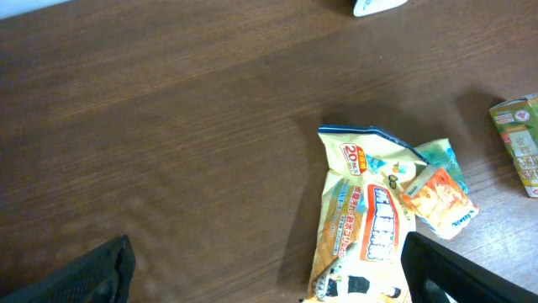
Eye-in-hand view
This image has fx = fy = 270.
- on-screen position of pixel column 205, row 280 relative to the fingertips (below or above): below
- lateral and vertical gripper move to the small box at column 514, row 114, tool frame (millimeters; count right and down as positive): 314, 36
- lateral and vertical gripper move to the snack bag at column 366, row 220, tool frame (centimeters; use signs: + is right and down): 10.4, 12.3
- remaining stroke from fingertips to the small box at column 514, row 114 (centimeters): 26.3
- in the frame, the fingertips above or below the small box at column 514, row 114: below
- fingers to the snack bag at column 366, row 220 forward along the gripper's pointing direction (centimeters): 16.1
